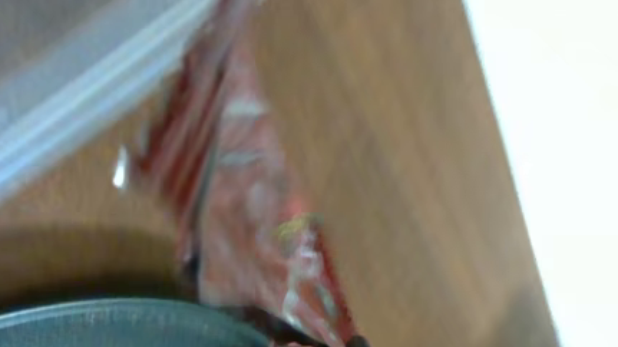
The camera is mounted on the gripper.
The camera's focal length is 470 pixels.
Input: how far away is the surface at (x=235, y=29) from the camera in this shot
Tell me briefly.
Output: I'd say 26.3cm.
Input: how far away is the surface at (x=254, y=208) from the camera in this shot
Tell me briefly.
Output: I'd say 28.6cm.
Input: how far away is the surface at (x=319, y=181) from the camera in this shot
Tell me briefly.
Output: I'd say 31.5cm.
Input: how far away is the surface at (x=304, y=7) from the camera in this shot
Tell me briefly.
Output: I'd say 28.8cm.
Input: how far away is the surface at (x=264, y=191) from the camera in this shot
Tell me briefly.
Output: I'd say 29.0cm.
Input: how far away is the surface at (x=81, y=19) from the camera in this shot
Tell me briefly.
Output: I'd say 21.6cm.
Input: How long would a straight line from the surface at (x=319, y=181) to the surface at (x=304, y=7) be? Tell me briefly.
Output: ~10.9cm
